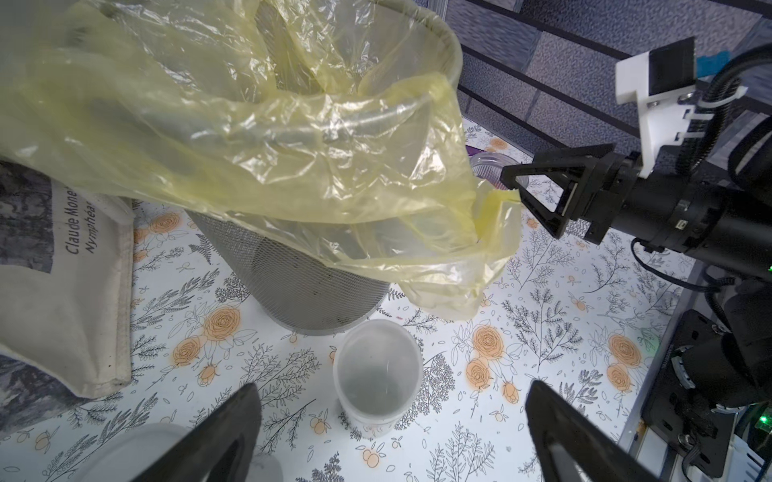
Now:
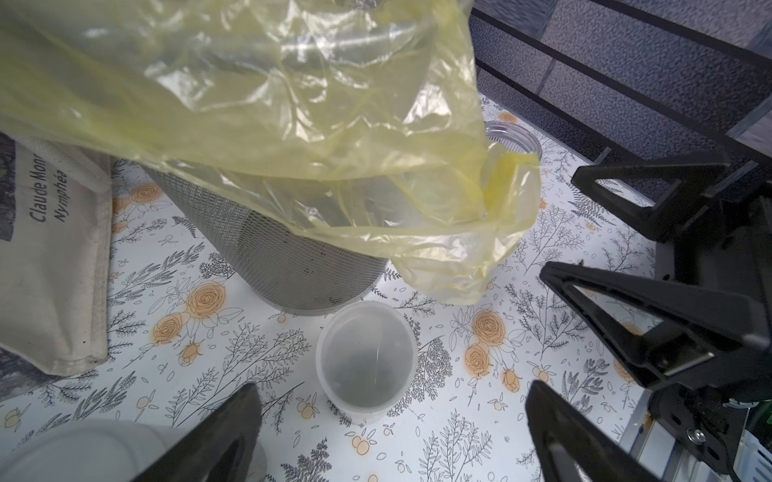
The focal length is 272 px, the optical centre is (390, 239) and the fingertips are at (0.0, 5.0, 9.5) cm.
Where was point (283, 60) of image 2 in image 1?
[322, 141]
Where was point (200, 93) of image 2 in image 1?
[268, 171]
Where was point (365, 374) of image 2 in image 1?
[376, 387]
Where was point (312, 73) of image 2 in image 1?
[341, 147]
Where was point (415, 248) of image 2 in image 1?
[420, 274]
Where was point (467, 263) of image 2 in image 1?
[462, 285]
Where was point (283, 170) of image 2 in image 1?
[317, 217]
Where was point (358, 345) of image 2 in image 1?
[370, 360]
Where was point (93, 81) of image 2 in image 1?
[185, 160]
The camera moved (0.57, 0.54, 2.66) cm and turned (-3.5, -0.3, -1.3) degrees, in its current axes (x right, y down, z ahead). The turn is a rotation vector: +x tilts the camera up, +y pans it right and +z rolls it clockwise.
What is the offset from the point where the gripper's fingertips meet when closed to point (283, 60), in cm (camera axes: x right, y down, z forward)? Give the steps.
Same point in image 1: (322, 141)
Lens distortion: small
With the camera's turn undone = (322, 141) rotated by (3.5, 0.3, 1.3) degrees = (324, 120)
Shift in y = 120 − 60 = 60 px
Pixels from centre = 120 − 239 = -119 px
Depth = (focal length × move down − pixels from centre × move ahead) ÷ shift = (272 × 0.54 − (-119) × 2.66) ÷ 60 = (146.88 − (-316.54)) ÷ 60 = 463.42 ÷ 60 = 7.7 cm
Right of the camera ≈ -3.0 cm
Down from the camera ≈ -4.8 cm
Offset = (right, down, depth) − fingertips = (-3.0, -4.8, 7.7) − (0.0, 5.0, 9.5) = (-3.0, -9.8, -1.8) cm
Would the fingertips close on that exact spot? no
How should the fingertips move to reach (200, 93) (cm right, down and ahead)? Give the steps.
Same point in image 1: (268, 171)
Lens distortion: small
With the camera's turn undone = (268, 171) rotated by (3.5, 0.3, 1.3) degrees = (269, 150)
Shift in x = 269 − 200 = 69 px
Pixels from centre = 269 − 390 = -121 px
Depth = (focal length × move right − pixels from centre × move ahead) ÷ shift = (272 × 0.57 − (-121) × 2.66) ÷ 69 = (155.04 − (-321.86)) ÷ 69 = 476.9 ÷ 69 = 6.9 cm
Right of the camera ≈ -4.8 cm
Down from the camera ≈ -3.5 cm
Offset = (right, down, depth) − fingertips = (-4.8, -3.5, 6.9) − (0.0, 5.0, 9.5) = (-4.8, -8.5, -2.6) cm
Would the fingertips close on that exact spot? no
